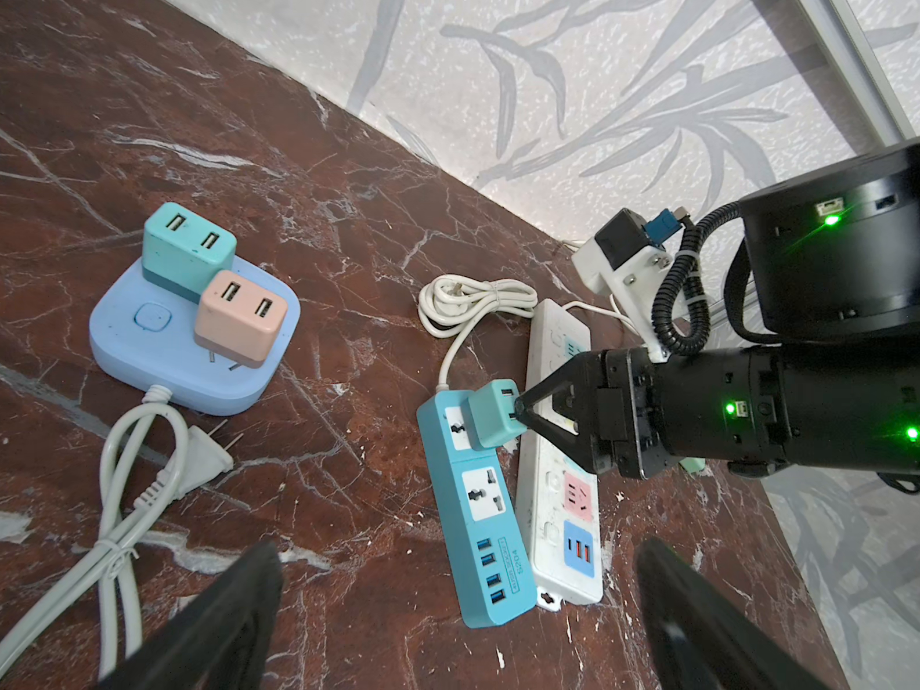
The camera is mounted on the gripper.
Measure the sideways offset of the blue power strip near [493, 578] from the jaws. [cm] 2.7 centimetres right.
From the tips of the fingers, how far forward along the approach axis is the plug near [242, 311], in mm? Approx. 138 millimetres.
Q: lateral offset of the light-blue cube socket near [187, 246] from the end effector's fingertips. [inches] 5.8 inches left, more or less.
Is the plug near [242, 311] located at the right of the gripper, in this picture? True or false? false
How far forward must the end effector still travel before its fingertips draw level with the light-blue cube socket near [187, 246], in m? Around 0.155 metres forward.
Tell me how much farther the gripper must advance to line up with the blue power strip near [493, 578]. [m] 0.117 metres or so.
